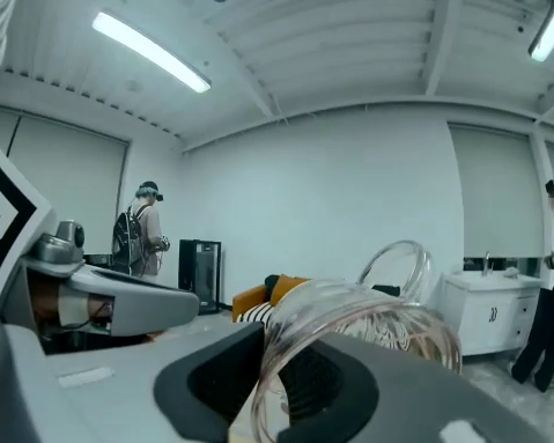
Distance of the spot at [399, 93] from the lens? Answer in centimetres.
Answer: 208.1 centimetres.
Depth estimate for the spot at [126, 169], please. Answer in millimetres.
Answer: 2933 millimetres.
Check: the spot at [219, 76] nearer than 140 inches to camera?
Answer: Yes.
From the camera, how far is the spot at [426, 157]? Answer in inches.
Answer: 74.0 inches.
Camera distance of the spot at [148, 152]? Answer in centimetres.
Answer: 333.2 centimetres.
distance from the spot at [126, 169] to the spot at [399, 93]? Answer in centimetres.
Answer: 514.8 centimetres.
